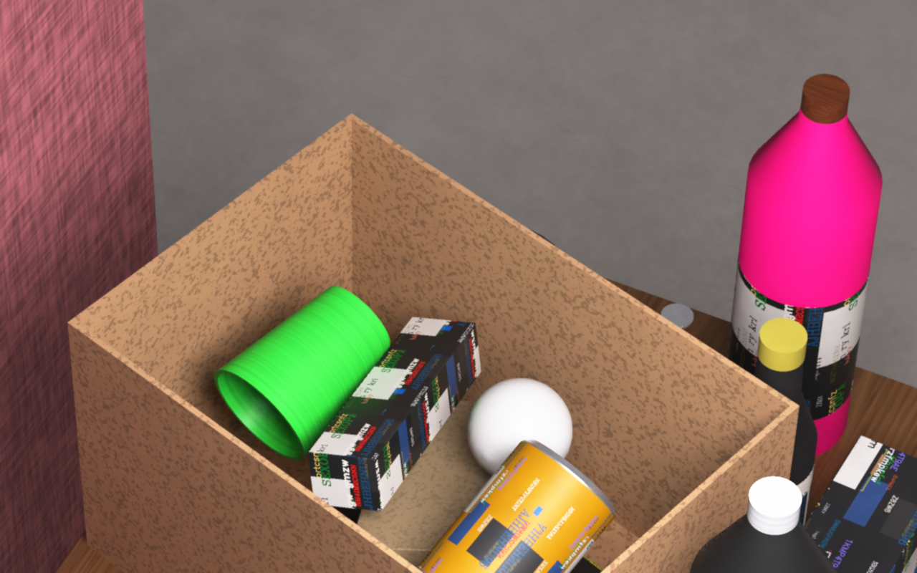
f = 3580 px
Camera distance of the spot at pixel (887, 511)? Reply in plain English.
From where the picture was taken, the spot at pixel (887, 511) is about 235 centimetres away.
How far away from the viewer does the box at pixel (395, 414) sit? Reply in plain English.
From the look of it, the box at pixel (395, 414) is 227 centimetres from the camera.
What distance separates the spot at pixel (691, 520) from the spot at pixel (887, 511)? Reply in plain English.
A string stretched from the spot at pixel (691, 520) to the spot at pixel (887, 511) would measure 23 centimetres.
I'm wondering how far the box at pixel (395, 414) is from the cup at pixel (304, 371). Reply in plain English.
As the crow flies, the cup at pixel (304, 371) to the box at pixel (395, 414) is 7 centimetres.
